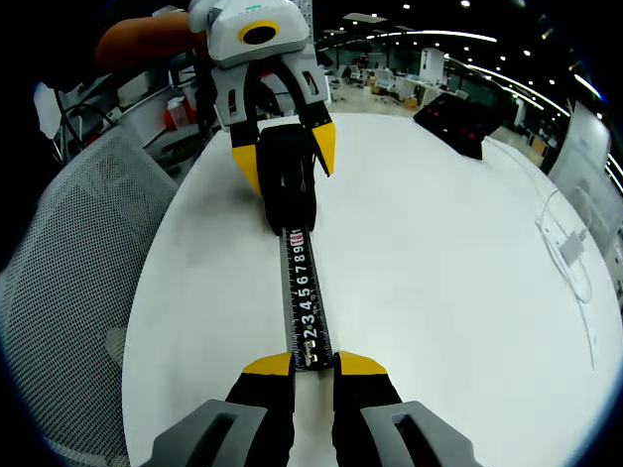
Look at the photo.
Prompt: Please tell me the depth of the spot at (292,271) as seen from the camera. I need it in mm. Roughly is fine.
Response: 157 millimeters

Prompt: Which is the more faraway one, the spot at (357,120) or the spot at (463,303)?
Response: The spot at (357,120)

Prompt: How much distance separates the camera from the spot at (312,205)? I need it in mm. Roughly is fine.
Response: 185 millimeters

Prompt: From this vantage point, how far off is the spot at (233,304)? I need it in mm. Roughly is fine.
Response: 149 millimeters

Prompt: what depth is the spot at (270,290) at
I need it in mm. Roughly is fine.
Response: 158 millimeters

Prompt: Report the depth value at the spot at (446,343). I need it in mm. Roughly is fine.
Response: 116 millimeters

